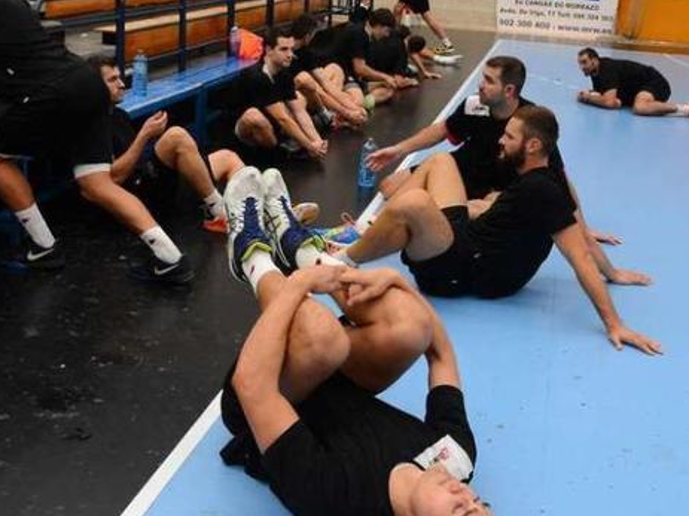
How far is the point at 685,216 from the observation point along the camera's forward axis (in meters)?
6.91

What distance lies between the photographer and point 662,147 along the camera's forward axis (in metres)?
9.20

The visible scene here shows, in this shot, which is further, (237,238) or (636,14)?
(636,14)

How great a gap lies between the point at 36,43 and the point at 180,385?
2080 millimetres

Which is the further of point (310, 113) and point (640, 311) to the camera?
point (310, 113)

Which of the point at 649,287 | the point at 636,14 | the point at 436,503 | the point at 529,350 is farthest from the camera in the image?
the point at 636,14

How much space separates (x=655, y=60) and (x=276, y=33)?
9.94 m

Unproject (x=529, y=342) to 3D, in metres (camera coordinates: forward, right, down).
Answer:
(4.66, 0.86, 0.40)

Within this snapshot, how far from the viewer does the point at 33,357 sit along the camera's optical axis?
13.2 ft

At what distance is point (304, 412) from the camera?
3.10 m

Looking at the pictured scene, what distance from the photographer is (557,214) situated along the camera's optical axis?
4651 mm

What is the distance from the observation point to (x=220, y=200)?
5978 millimetres

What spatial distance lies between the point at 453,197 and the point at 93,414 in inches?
96.9

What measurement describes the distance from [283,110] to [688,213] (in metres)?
3.05

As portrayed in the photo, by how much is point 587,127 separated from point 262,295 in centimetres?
709

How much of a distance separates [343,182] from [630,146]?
3236 mm

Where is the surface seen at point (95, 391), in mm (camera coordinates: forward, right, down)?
(3781, -986, 533)

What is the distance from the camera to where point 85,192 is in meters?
5.11

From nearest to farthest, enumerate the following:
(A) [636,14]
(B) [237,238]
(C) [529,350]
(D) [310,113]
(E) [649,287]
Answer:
(B) [237,238], (C) [529,350], (E) [649,287], (D) [310,113], (A) [636,14]

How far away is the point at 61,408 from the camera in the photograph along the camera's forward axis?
143 inches

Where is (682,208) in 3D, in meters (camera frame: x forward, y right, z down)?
(7.10, 2.37, -0.35)

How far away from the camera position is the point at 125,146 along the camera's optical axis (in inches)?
235

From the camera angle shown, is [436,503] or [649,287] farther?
[649,287]
